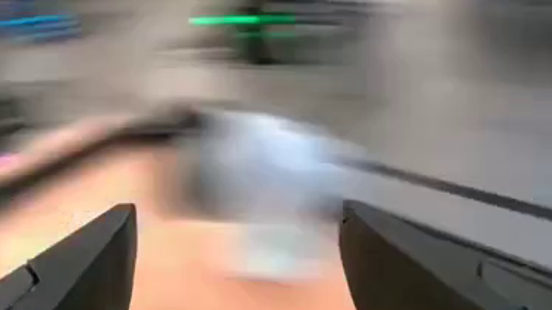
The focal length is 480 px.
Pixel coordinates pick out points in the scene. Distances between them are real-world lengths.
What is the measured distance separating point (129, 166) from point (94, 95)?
10.674ft

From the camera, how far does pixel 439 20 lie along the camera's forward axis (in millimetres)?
3293

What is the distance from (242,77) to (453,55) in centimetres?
142.0

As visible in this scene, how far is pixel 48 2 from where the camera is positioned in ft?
13.061

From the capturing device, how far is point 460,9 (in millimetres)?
3175

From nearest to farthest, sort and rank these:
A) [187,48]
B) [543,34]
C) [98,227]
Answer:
[98,227], [543,34], [187,48]

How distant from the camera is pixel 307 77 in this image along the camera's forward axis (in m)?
3.441

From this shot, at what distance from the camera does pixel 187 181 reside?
1.424 feet

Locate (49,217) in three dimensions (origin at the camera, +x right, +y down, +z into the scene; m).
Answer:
(-0.314, 0.087, 0.632)

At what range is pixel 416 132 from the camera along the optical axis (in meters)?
2.510

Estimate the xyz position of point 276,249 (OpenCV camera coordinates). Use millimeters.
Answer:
(-1, 95, 495)

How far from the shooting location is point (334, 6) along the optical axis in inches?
141.19

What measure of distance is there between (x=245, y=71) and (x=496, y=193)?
2.210 m

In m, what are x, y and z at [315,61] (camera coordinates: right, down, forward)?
(0.278, -0.702, 3.692)

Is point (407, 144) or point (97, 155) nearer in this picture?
point (97, 155)

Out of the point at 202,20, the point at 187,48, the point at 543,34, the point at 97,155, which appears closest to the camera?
the point at 97,155

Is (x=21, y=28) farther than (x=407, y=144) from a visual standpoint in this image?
Yes

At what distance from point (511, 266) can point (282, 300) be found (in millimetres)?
187

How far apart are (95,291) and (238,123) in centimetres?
34.9

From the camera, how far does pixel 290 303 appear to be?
0.445 m

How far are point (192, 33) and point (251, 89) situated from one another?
38.20 inches

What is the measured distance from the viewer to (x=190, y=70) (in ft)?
13.077

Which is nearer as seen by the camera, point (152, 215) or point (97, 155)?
point (152, 215)
